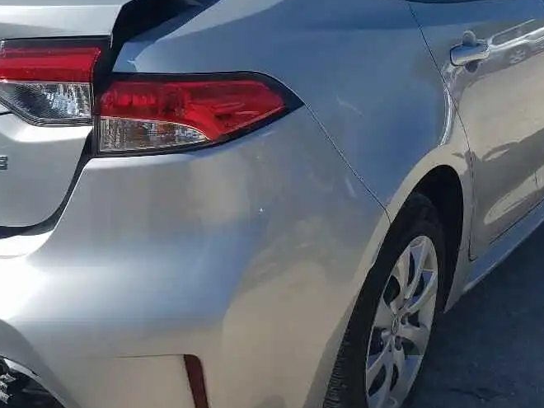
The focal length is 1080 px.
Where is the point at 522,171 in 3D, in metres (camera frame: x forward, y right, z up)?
(3.91, 0.89, 0.12)

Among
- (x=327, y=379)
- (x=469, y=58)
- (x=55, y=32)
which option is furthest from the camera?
(x=469, y=58)

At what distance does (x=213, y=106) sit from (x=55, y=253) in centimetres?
45

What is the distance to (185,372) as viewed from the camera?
2300mm

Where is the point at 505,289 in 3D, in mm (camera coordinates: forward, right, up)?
(4456, 939, -343)

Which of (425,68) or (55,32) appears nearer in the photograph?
(55,32)

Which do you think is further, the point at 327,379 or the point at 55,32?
the point at 327,379

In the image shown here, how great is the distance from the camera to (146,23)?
225 centimetres

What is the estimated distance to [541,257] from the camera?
15.9ft

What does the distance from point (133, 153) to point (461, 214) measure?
4.76 ft

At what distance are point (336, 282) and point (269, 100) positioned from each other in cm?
49

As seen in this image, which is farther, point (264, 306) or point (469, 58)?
point (469, 58)

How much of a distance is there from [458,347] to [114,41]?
217 cm

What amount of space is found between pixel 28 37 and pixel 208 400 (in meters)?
0.87

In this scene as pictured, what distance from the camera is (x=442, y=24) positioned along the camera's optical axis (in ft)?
10.4

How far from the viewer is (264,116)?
234cm

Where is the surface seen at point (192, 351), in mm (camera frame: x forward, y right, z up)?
(2268, -168, -308)

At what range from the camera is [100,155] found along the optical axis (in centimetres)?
217

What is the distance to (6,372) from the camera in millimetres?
2251

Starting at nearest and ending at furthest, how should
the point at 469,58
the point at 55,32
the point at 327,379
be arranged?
the point at 55,32 → the point at 327,379 → the point at 469,58

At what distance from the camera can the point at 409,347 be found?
3.22 meters

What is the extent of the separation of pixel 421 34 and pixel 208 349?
3.98 ft

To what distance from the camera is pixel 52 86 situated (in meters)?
2.13
